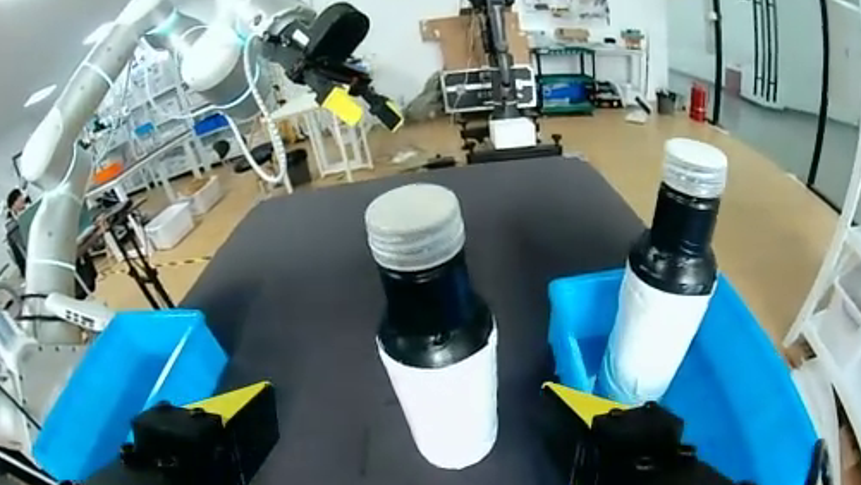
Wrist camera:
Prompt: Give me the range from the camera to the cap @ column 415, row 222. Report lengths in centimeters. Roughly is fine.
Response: Approx. 14cm.

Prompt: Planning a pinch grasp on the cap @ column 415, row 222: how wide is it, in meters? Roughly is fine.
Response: Approx. 0.04m.

